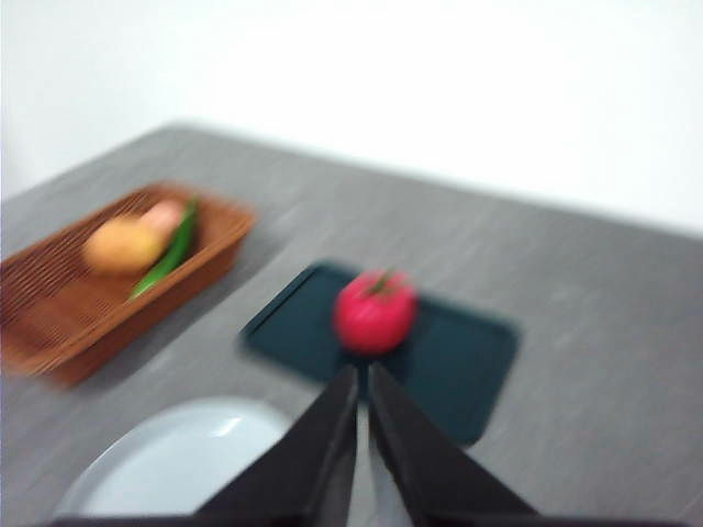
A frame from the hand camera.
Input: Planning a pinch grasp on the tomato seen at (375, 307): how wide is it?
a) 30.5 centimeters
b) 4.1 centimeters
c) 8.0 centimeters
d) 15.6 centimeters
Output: c
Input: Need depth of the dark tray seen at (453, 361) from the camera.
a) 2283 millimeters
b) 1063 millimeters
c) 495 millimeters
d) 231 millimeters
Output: c
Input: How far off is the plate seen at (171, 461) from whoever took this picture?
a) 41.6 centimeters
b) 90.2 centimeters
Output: a
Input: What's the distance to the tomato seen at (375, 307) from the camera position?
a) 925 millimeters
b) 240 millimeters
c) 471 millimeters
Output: c
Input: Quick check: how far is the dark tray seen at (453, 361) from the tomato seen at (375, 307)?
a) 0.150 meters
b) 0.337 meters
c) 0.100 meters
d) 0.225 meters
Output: c
